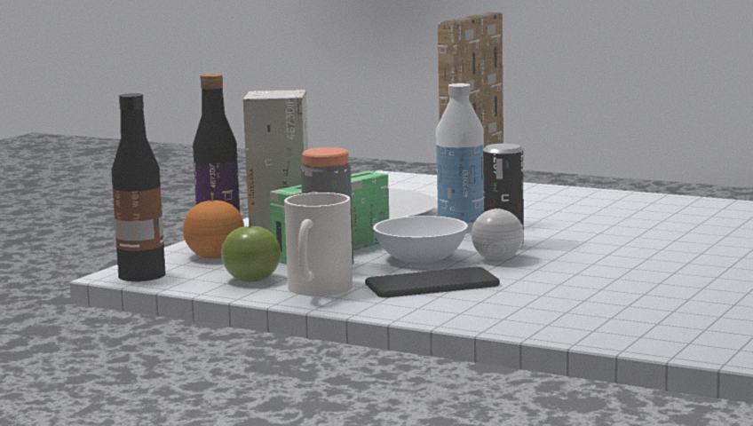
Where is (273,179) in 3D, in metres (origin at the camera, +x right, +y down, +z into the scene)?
(-0.138, -0.044, 2.038)

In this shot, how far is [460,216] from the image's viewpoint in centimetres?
211.4

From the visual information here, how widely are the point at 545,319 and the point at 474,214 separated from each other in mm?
432

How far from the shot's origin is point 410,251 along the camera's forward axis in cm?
193.2

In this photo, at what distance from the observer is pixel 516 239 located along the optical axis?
1937mm

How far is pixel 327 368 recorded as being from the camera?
4107mm

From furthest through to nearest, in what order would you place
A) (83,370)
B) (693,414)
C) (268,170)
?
(83,370), (693,414), (268,170)

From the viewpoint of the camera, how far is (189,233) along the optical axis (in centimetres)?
199.1

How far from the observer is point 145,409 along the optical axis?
3828 mm

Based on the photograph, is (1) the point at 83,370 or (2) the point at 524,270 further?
(1) the point at 83,370

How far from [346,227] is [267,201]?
24.6cm

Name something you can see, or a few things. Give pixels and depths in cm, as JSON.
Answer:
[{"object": "bowl", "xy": [420, 246], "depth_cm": 192.4}, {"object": "phone", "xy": [431, 281], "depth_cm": 184.2}]

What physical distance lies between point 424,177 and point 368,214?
0.476 metres

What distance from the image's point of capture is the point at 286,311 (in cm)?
176.5

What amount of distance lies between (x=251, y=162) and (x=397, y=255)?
9.54 inches

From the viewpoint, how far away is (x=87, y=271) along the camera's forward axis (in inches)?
205.00

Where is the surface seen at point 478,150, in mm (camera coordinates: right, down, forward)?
(140, -86, 2104)

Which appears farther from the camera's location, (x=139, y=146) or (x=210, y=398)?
(x=210, y=398)
